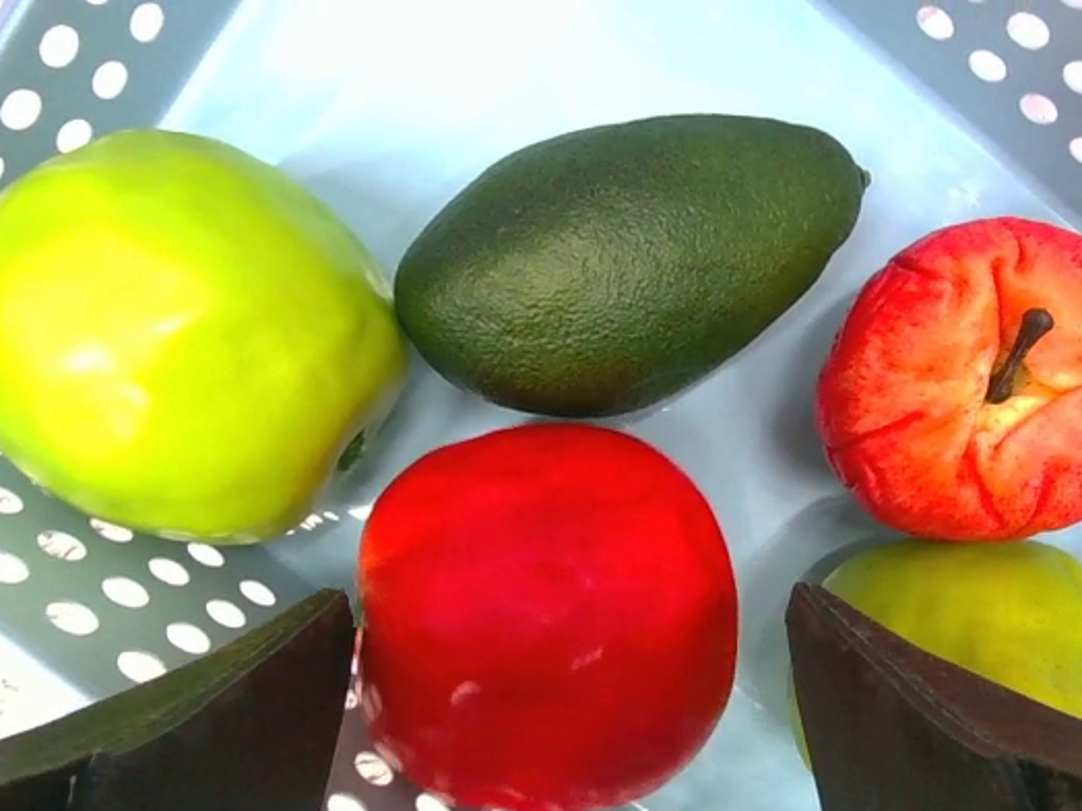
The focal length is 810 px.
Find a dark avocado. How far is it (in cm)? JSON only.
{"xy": [628, 258], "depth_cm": 14.7}
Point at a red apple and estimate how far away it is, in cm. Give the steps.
Pixel: (994, 372)
Edges: (994, 219), (994, 537)
Apparent size = 537 - 219 = 318 px
Actual size ≈ 5.8 cm
Distance = focal length · actual size / apparent size = 810 · 5.8 / 318 = 14.8 cm
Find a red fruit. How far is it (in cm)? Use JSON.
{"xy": [546, 620], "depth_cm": 13.2}
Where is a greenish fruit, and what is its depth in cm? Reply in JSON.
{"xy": [1000, 630], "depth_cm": 15.1}
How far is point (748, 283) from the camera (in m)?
0.15
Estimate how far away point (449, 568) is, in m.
0.13
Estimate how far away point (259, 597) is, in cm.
18.6
